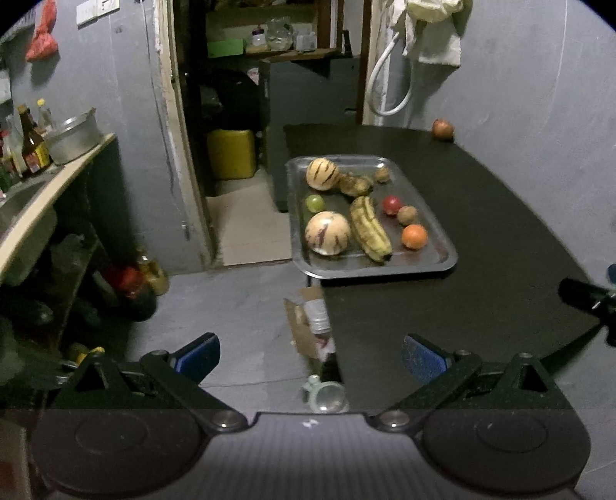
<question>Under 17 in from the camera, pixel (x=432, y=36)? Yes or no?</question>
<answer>no</answer>
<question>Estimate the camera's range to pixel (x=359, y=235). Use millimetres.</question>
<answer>343 mm</answer>
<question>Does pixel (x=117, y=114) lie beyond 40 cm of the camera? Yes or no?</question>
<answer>yes</answer>
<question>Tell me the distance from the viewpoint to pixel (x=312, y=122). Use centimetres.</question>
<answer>129.2 cm</answer>
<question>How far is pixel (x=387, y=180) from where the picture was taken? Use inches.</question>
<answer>18.8 in</answer>
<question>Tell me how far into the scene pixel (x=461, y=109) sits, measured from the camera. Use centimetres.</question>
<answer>62.9 cm</answer>
